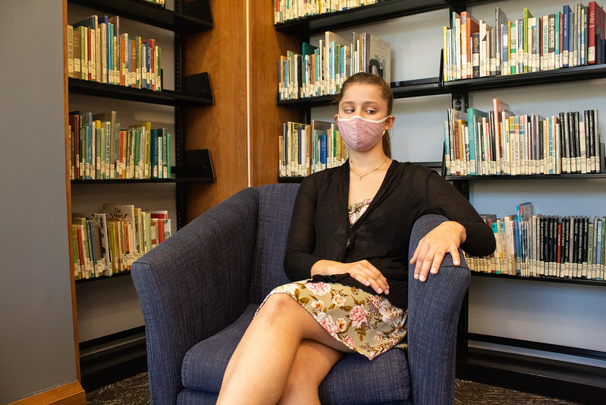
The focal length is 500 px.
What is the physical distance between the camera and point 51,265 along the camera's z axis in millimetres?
1903

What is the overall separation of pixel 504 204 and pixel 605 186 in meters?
0.45

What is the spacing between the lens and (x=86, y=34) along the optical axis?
228cm

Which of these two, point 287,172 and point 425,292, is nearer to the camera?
point 425,292

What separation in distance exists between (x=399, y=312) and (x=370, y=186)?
44cm

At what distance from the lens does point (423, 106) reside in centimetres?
277

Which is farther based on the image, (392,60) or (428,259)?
(392,60)

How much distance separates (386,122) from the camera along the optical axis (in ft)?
5.78

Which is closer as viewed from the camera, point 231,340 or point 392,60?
point 231,340

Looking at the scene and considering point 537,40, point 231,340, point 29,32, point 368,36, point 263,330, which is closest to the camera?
point 263,330

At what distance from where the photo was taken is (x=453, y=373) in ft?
4.02

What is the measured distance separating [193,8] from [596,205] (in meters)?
2.38

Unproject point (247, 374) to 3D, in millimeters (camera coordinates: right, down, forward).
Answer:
(-125, 387, 1133)

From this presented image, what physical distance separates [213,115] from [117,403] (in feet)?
5.19

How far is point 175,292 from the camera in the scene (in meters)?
1.40

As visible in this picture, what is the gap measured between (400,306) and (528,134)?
46.3 inches

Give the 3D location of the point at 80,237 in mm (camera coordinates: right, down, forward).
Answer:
(-996, 156, 2248)

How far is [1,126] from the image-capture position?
175 cm

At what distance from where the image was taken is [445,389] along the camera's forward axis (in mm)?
1214

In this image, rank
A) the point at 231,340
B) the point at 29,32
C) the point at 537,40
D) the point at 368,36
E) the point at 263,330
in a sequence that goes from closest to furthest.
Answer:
1. the point at 263,330
2. the point at 231,340
3. the point at 29,32
4. the point at 537,40
5. the point at 368,36

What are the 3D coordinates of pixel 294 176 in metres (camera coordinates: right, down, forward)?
(-0.05, -0.15, 2.89)

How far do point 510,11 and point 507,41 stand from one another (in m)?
0.35

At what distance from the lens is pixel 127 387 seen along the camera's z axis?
7.52ft
